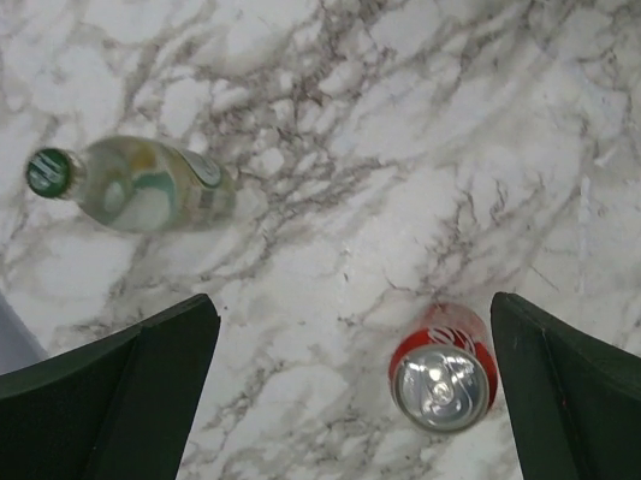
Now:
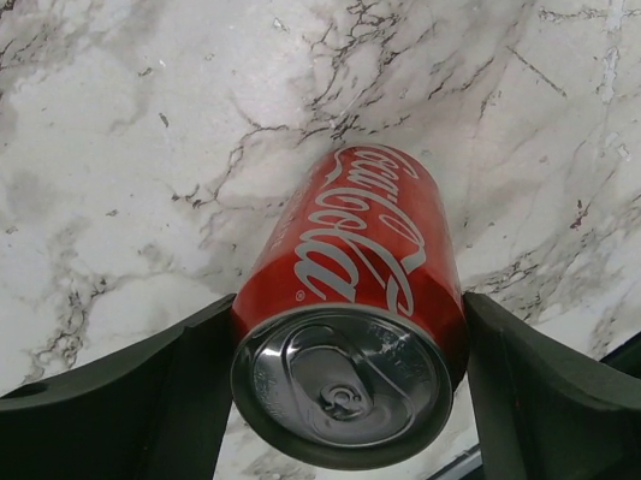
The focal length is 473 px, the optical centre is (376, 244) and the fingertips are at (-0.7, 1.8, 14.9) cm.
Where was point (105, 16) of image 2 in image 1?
[332, 226]
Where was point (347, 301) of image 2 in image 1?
[449, 345]
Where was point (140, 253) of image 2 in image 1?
[308, 348]
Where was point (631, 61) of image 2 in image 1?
[593, 278]
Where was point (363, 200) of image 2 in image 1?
[451, 320]
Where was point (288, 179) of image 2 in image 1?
[404, 317]
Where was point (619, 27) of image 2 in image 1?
[585, 260]
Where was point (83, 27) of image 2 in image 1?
[320, 229]
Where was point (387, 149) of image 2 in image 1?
[462, 306]
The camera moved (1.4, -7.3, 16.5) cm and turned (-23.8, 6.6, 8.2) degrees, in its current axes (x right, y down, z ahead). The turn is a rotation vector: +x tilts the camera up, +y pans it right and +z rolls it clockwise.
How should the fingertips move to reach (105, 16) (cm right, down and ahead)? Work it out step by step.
Match in image 1: (332, 226)
Lens distortion: small
Corrected for the turn = (332, 226) rotated by (23.8, -6.6, -8.2) degrees = (250, 24)
Shift in x = 250 - 105 = 145 px
Pixels from centre = 250 - 376 = -126 px
Depth = (focal length × move right - pixels from centre × move ahead) / shift = (473 × 1.4 - (-126) × 16.5) / 145 = (662.2 - (-2079)) / 145 = 2741.2 / 145 = 18.9 cm
Right of the camera ≈ -11.0 cm
Down from the camera ≈ -9.2 cm
Offset = (right, down, depth) - fingertips = (-11.0, -9.2, 18.9) - (-0.7, 1.8, 14.9) = (-10.3, -11.0, 4.0) cm
Is that point where the fingertips would close? no
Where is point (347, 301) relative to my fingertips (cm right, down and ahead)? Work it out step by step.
Match in image 1: (449, 345)
Lens distortion: small
Corrected for the turn = (449, 345) rotated by (23.8, -6.6, -8.2) degrees = (393, 139)
Shift in y = 139 - 301 = -162 px
Pixels from centre = 139 - 244 = -105 px
Depth = (focal length × move down - pixels from centre × move ahead) / shift = (473 × (-7.3) - (-105) × 16.5) / (-162) = (-3452.9 - (-1732.5)) / (-162) = -1720.4 / (-162) = 10.6 cm
Right of the camera = (x - centre x) × depth / focal length = (347 - 376) × 10.6 / 473 = -0.6 cm
Down from the camera = (y - centre y) × depth / focal length = (301 - 244) × 10.6 / 473 = 1.3 cm
Offset = (right, down, depth) - fingertips = (-0.6, 1.3, 10.6) - (-0.7, 1.8, 14.9) = (0.1, -0.5, -4.3) cm
Is that point where the fingertips would close? no
